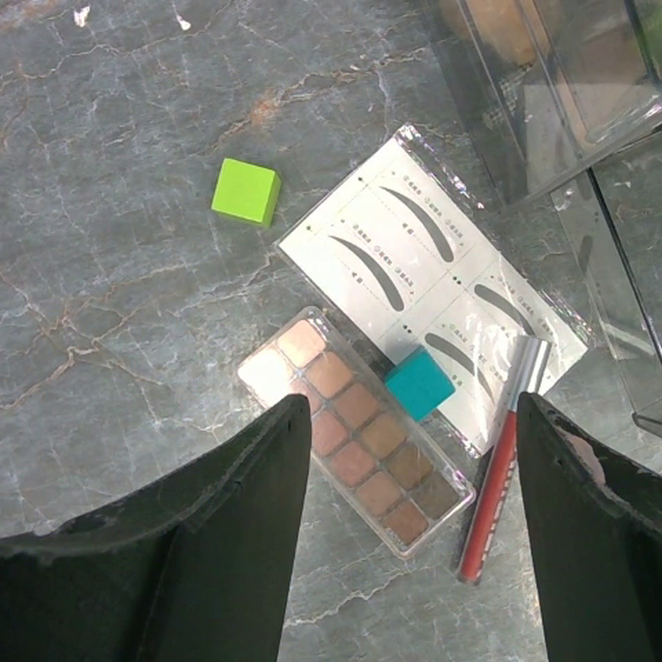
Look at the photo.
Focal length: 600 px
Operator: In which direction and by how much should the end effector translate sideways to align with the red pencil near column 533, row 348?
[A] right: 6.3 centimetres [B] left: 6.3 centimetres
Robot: A
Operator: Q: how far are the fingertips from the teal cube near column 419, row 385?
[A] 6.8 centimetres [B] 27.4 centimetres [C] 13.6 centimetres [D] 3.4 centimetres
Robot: C
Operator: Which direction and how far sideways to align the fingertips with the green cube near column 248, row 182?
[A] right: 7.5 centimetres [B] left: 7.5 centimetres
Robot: B
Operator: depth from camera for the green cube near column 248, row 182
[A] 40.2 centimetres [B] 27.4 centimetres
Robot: B
